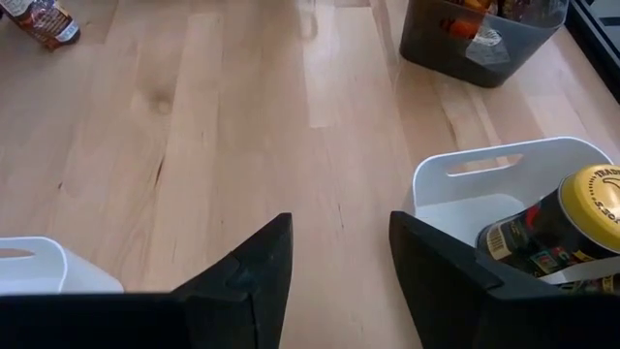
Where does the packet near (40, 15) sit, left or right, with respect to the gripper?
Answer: left
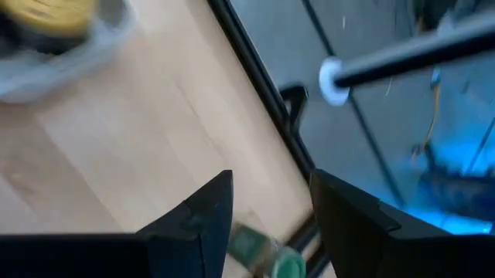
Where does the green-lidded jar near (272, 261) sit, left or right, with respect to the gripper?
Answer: right
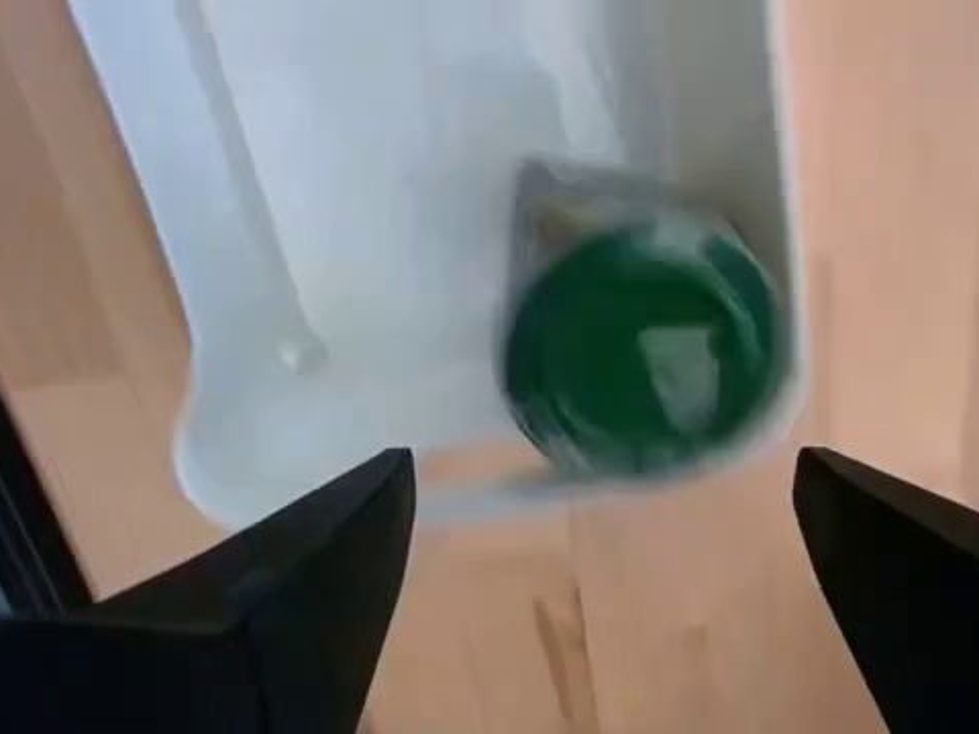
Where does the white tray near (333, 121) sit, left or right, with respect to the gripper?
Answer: left
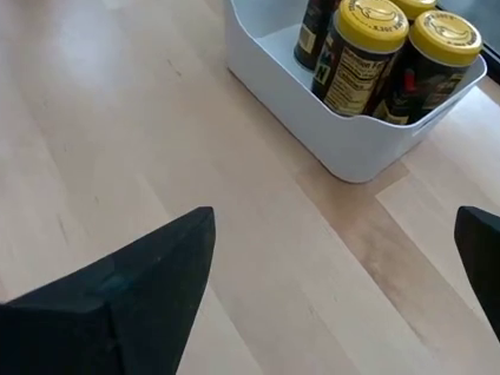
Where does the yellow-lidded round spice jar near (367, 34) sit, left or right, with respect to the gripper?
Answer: right
